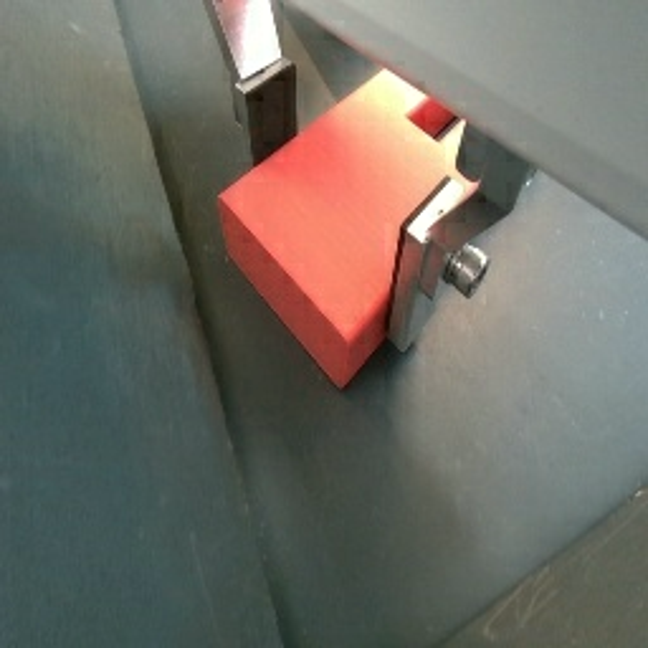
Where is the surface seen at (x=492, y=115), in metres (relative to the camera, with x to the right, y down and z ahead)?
(0.030, -0.027, 0.068)

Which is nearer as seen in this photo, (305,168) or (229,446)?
(229,446)

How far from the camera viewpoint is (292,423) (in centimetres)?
13.1

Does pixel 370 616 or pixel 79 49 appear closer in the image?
pixel 370 616

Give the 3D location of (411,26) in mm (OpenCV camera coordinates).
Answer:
(18, -42, 73)

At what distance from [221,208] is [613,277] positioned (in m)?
0.160

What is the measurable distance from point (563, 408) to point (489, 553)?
0.162 feet

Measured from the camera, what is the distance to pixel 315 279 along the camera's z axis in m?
0.131

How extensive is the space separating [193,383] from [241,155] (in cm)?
9.8

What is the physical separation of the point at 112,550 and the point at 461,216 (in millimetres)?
103

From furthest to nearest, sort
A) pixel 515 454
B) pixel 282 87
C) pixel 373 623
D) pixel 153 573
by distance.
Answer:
pixel 282 87 > pixel 515 454 > pixel 373 623 > pixel 153 573

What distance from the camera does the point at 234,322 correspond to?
146mm

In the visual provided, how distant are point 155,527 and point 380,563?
0.063 metres

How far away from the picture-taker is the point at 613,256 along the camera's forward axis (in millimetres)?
166

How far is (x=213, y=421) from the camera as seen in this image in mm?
115

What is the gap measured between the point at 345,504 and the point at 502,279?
0.094m

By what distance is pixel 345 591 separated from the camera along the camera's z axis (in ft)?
0.362

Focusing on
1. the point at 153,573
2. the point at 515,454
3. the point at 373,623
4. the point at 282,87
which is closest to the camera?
the point at 153,573

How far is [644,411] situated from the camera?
137 mm

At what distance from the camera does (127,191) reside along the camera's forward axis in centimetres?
13.9

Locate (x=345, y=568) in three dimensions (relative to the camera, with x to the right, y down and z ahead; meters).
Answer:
(0.008, 0.053, 0.113)

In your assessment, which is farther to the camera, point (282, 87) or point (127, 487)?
point (282, 87)

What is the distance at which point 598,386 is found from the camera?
0.140m
